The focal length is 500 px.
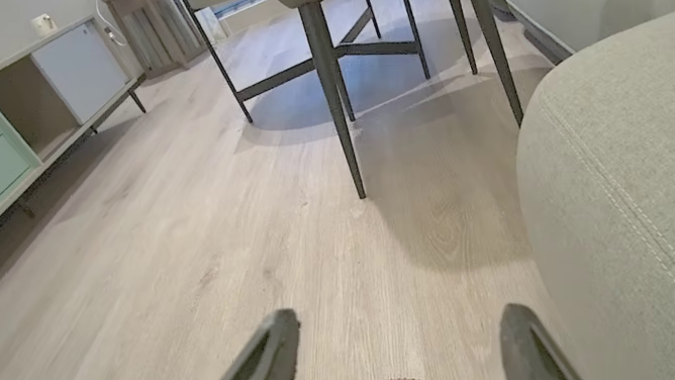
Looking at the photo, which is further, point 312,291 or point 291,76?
point 291,76

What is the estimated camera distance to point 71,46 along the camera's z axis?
2408mm

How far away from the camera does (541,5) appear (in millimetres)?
1196

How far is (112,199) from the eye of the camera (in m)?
1.873

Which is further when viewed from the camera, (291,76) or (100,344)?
(291,76)

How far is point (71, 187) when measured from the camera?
2.227 metres

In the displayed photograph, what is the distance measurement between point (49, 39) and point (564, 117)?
2418mm

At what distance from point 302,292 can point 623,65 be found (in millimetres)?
682

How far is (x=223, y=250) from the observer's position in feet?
3.959

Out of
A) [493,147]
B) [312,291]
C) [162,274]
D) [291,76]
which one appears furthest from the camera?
[291,76]

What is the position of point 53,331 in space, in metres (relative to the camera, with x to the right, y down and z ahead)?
(-0.685, 0.346, 1.238)

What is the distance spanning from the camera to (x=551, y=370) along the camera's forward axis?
7.8 centimetres

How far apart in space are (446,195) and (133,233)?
3.205 feet

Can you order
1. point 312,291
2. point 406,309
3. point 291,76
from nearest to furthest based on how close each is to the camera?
1. point 406,309
2. point 312,291
3. point 291,76

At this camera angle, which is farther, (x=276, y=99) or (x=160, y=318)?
(x=276, y=99)

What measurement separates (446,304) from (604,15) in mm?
573

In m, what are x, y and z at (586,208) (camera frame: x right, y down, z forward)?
(0.186, 0.013, 0.352)

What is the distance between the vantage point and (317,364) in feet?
2.488

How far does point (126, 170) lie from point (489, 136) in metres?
1.539

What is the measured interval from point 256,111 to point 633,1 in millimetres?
1510

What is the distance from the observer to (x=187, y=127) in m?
2.234

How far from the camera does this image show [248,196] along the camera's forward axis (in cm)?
139.9

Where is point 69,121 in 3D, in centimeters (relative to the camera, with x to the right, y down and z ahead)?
(-113.2, -28.2, 225.9)
